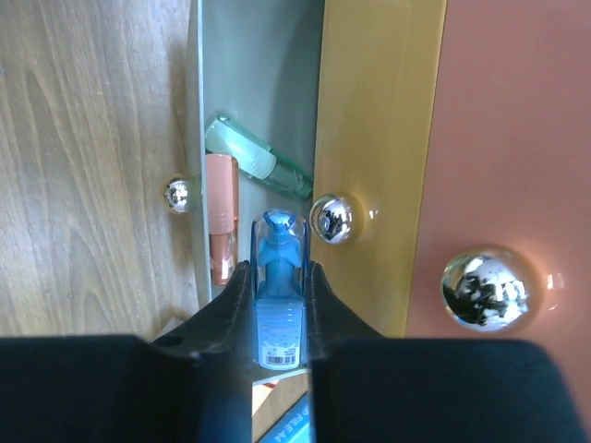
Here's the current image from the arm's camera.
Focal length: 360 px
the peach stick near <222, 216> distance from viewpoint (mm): 227
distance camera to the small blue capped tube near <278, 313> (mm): 133
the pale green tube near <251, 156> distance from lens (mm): 232
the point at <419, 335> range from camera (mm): 123
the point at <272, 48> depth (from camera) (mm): 209
